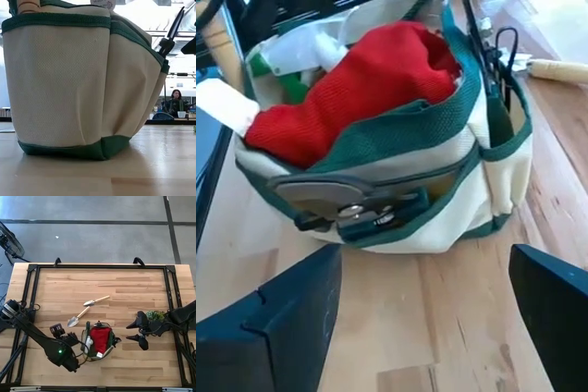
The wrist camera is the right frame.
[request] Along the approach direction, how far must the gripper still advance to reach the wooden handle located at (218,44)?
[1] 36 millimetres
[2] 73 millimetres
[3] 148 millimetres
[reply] 3
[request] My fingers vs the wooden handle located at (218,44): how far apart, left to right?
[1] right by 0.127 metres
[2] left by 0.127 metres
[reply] 2
